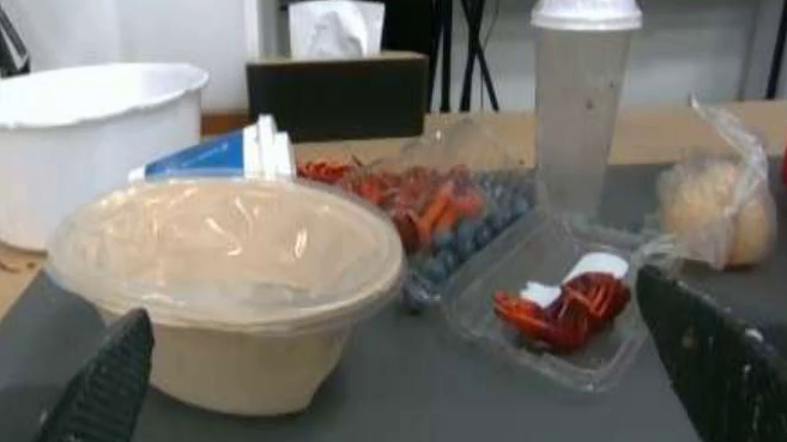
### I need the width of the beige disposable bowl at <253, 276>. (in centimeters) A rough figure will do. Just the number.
16

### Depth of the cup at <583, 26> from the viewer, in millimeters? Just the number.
469

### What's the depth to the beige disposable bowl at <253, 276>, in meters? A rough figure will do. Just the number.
0.37

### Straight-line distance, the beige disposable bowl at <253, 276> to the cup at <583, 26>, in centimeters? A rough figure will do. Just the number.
31

